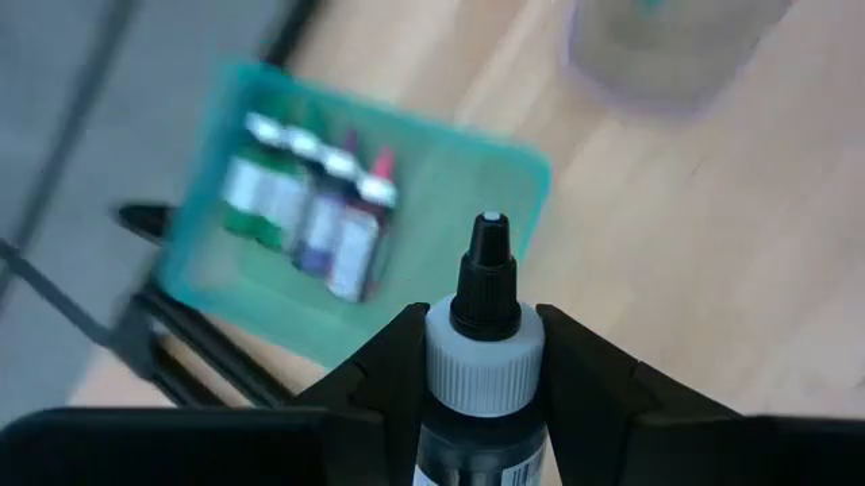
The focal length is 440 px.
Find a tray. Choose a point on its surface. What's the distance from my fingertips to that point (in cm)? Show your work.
Where the fingertips would meet: at (477, 324), depth ≈ 11.0 cm
Tray: at (465, 154), depth ≈ 34.1 cm
Forward = object depth - fingertip depth = 34.1 - 11.0 = 23.1 cm
Right of the fingertips ≈ 1.3 cm
Down from the fingertips ≈ -9.2 cm
Distance = √(forward² + right² + down²) = √(23.1² + 1.3² + (-9.2)²) = 24.9 cm
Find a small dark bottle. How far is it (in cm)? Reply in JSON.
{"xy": [483, 354], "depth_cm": 8.4}
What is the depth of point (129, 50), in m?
1.431
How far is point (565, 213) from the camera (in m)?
0.327
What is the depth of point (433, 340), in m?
0.089
